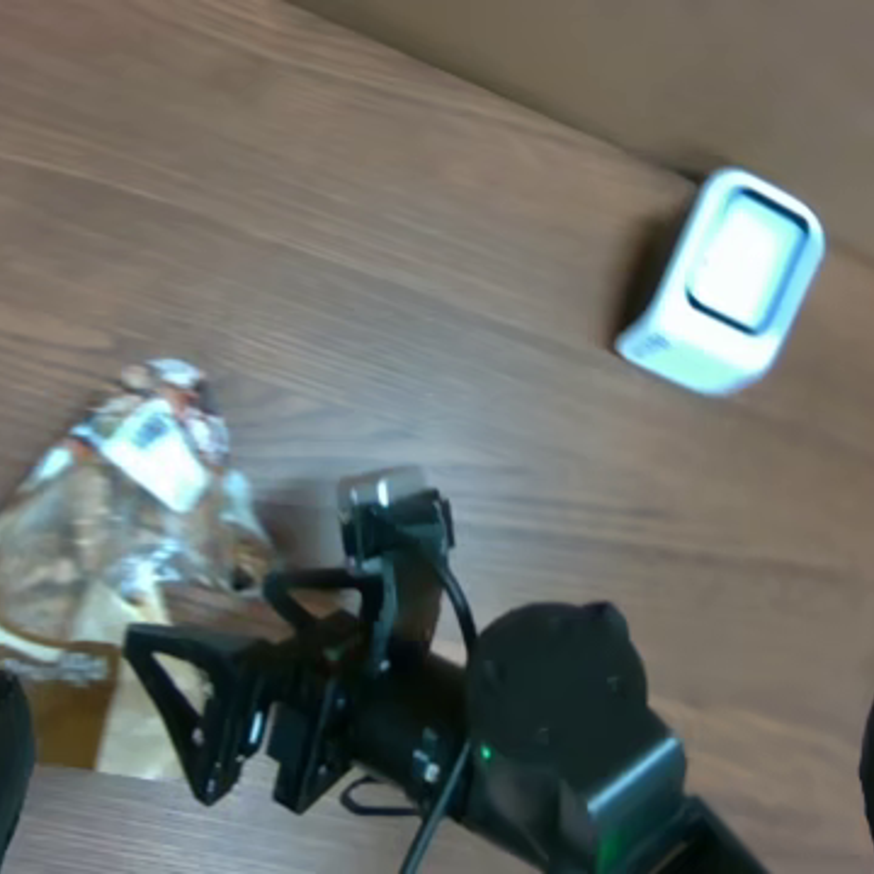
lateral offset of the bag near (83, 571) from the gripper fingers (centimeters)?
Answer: left by 17.1
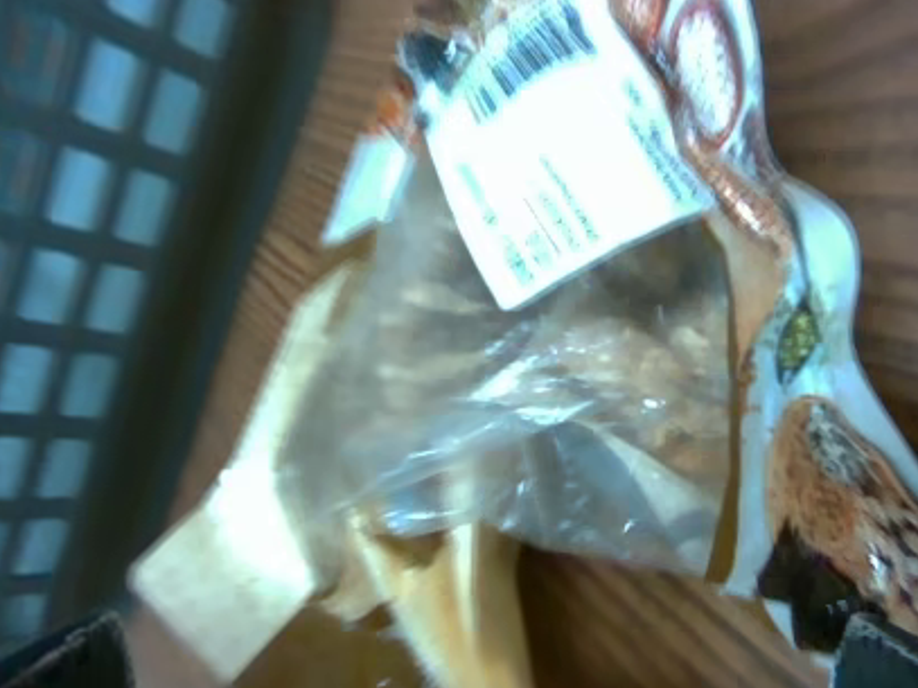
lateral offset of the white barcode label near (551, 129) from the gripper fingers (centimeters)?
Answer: right by 1.2
